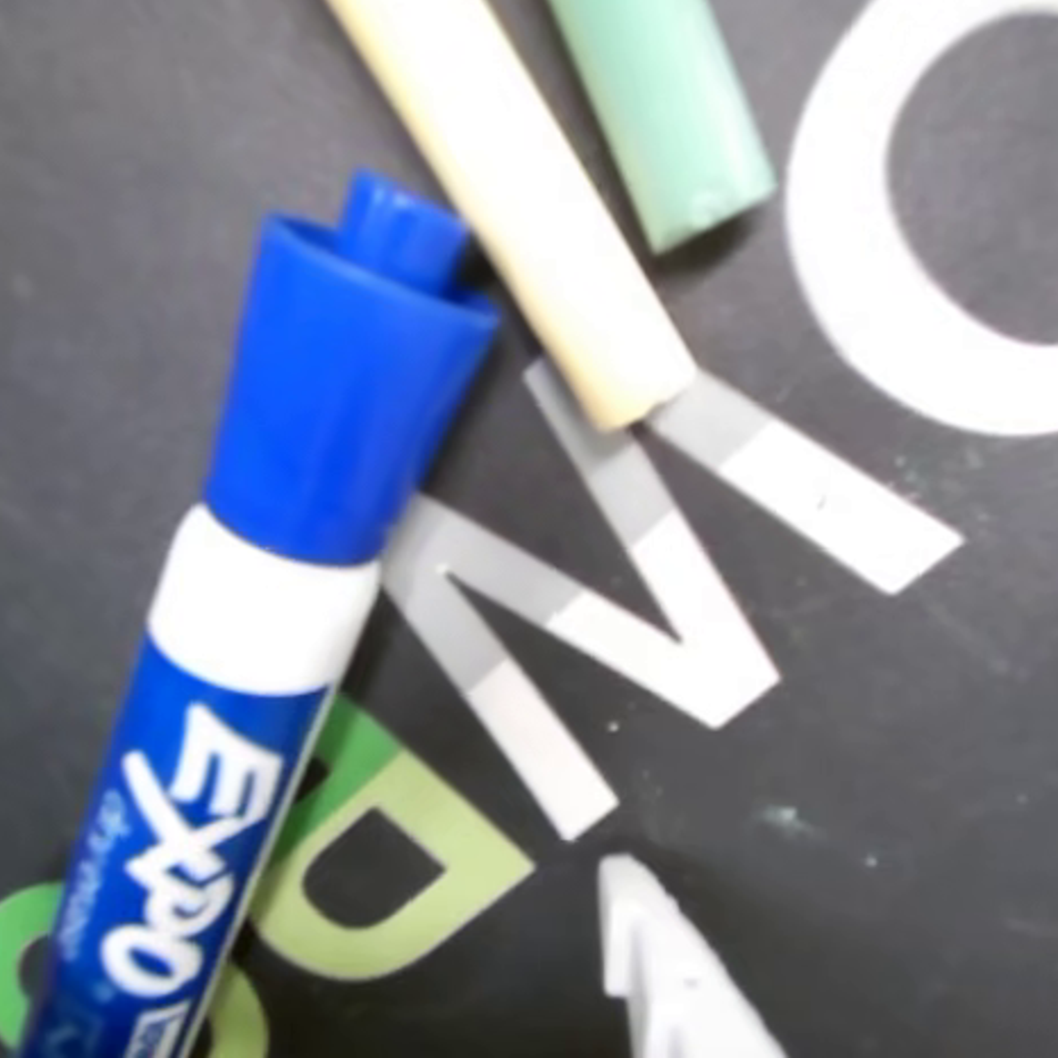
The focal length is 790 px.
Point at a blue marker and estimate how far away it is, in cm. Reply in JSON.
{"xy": [253, 673], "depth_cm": 6.3}
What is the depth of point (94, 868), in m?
0.072
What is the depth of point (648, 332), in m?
0.062
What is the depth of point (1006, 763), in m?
0.080
